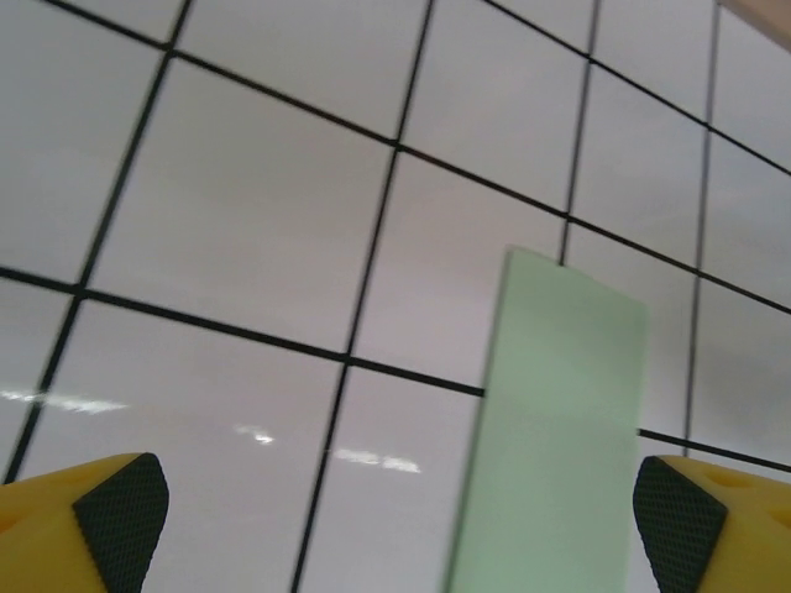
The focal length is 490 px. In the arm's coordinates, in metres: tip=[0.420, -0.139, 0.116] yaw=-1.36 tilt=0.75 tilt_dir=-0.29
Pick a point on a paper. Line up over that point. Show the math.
Paper: pixel (556, 433)
Spot straight below the gripper: (286, 432)
Offset right in the image ≈ 0.129 m
Offset up in the image ≈ -0.004 m
Image right, in the arm's axes = (cos(yaw), sin(yaw)) = (cos(-1.36), sin(-1.36)) = (0.209, -0.978)
Image up, in the arm's axes = (-sin(yaw), cos(yaw)) = (0.978, 0.209)
Move = offset right * image right + offset up * image up = 0.129 * (0.209, -0.978) + (-0.004) * (0.978, 0.209) = (0.023, -0.127) m
Target = tip + move = (0.420, -0.139) + (0.023, -0.127) = (0.443, -0.266) m
Distance to move = sqrt(0.023^2 + (-0.127)^2) = 0.129 m
Lined up already (within 0.02 m)? 0.129 >= 0.02, so no
